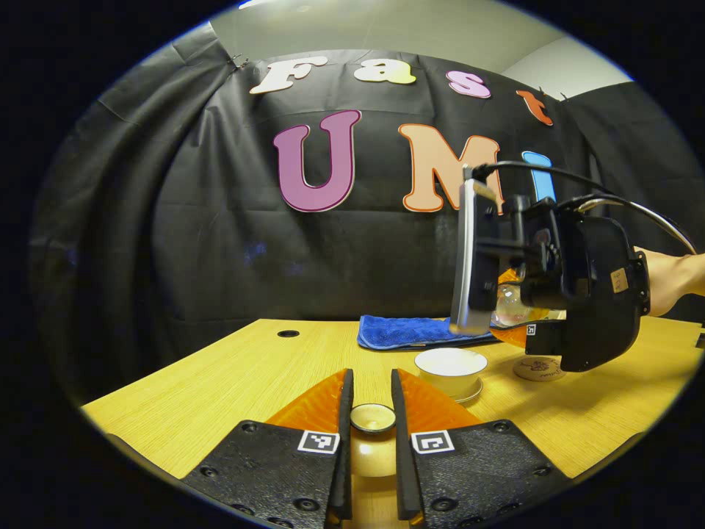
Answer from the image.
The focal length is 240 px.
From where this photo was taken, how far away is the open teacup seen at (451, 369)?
0.224 metres

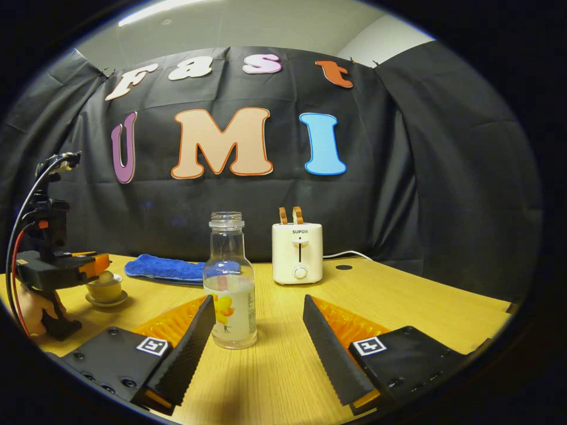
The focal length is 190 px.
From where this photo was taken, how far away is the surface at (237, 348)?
0.187 metres

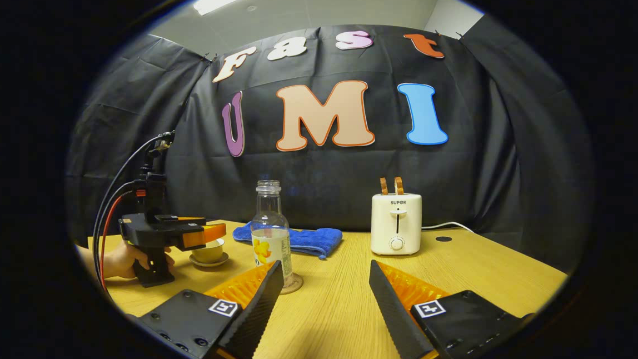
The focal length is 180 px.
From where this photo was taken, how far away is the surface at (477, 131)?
0.495 metres

